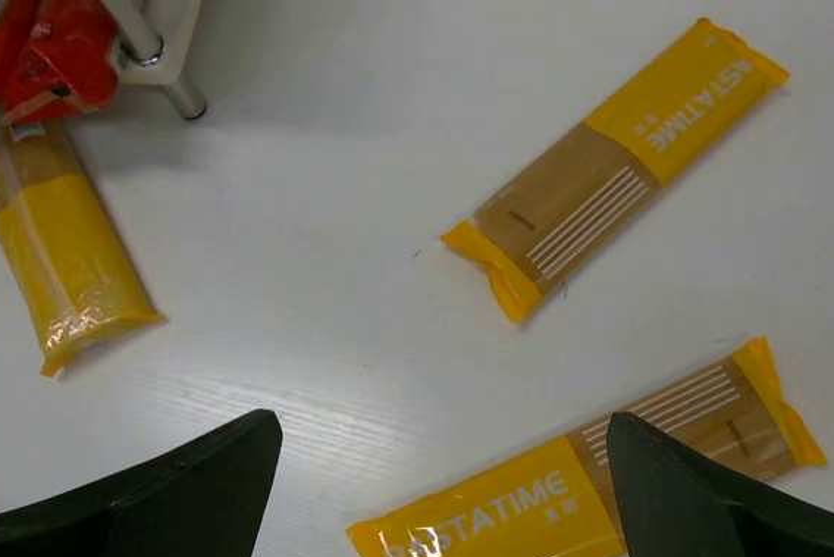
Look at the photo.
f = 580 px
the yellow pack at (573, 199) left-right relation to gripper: right
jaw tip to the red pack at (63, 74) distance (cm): 41.3
